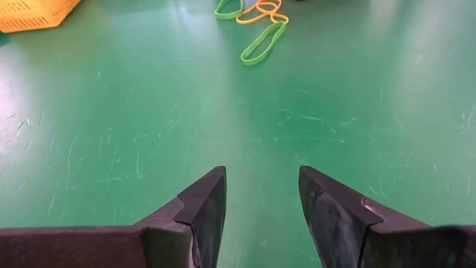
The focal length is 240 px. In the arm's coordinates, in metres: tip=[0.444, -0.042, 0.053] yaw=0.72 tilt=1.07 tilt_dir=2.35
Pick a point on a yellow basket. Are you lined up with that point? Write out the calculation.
Yellow basket: at (27, 15)
Spot straight below the gripper: (266, 223)
Gap right in the picture ≈ -0.317 m
Gap up in the picture ≈ 0.297 m
Picture right, in the arm's axes = (cos(yaw), sin(yaw)) = (cos(0.72), sin(0.72)) = (0.752, 0.659)
Picture up, in the arm's axes = (-sin(yaw), cos(yaw)) = (-0.659, 0.752)
Move = gap right · picture right + gap up · picture up = -0.317 · (0.752, 0.659) + 0.297 · (-0.659, 0.752) = (-0.434, 0.014) m
New position = tip + move = (0.444, -0.042) + (-0.434, 0.014) = (0.010, -0.028) m
Length of the move = √((-0.434)² + 0.014²) = 0.434 m
Lined up (within 0.02 m)? 0.434 ≥ 0.02, so no
